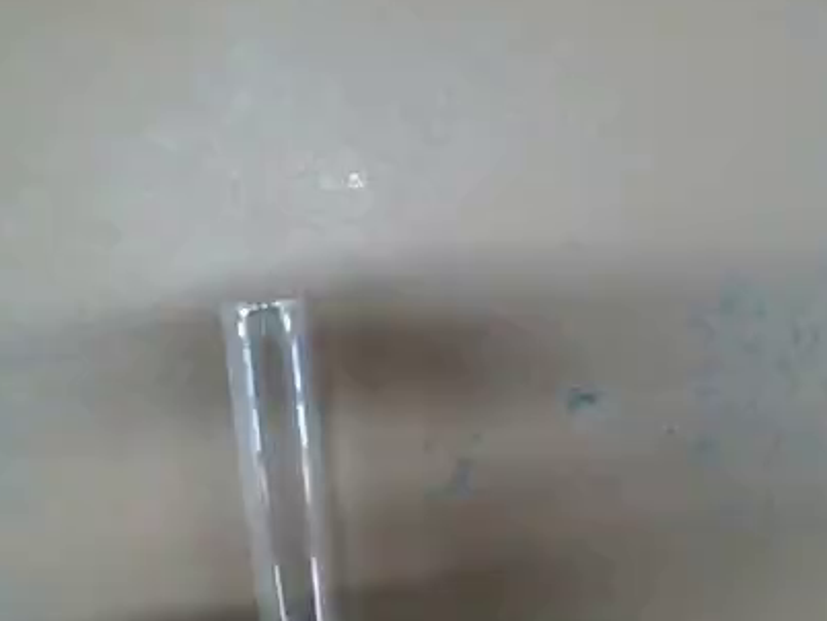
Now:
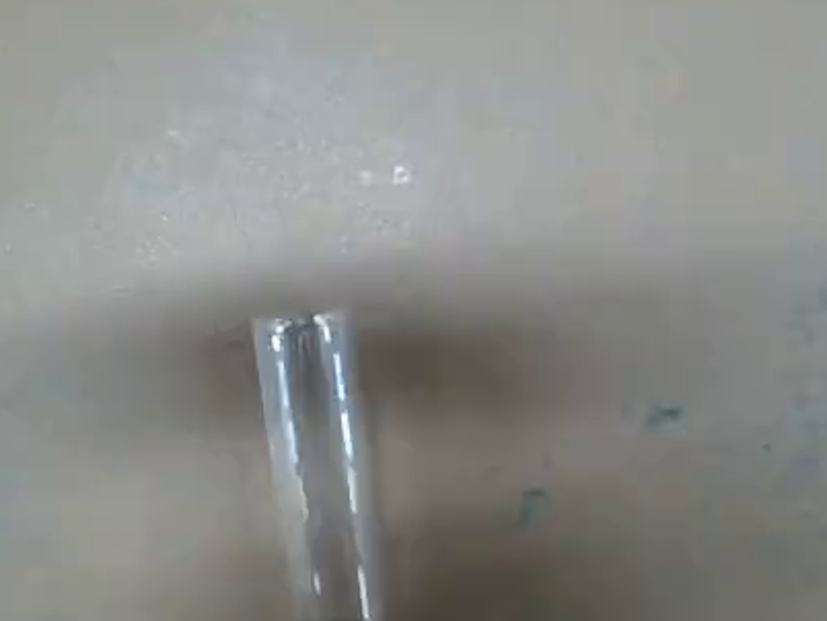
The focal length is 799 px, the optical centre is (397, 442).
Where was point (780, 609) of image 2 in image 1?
[683, 574]
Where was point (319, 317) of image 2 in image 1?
[279, 304]
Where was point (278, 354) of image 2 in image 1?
[244, 341]
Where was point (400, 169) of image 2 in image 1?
[357, 174]
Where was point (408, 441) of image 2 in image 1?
[359, 418]
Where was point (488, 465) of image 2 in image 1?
[429, 441]
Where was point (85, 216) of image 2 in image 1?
[76, 212]
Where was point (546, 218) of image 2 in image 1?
[483, 226]
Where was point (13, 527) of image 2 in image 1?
[5, 487]
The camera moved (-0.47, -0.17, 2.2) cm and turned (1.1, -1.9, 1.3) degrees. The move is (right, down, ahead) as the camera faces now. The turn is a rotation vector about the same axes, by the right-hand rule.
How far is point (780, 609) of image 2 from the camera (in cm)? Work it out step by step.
Match in image 1: (683, 574)
Lens distortion: small
Corrected for the turn = (683, 574) rotated by (-1.1, 1.9, -1.3) degrees = (717, 585)
Disparity in x = 717 − 780 = -63 px
Pixels from centre = 717 − 397 = 320 px
Depth = (focal length × move right − pixels from centre × move ahead) ÷ disparity = (799 × (-0.47) − 320 × 2.2) ÷ (-63) = (-375.53 − 704) ÷ (-63) = -1079.53 ÷ (-63) = 17.1 cm
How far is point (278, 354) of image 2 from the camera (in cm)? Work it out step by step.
Match in image 1: (244, 341)
Lens distortion: small
Corrected for the turn = (244, 341) rotated by (-1.1, 1.9, -1.3) degrees = (270, 360)
Disparity in x = 270 − 278 = -8 px, too small to triangulate
Depth ≈ 15.4 cm
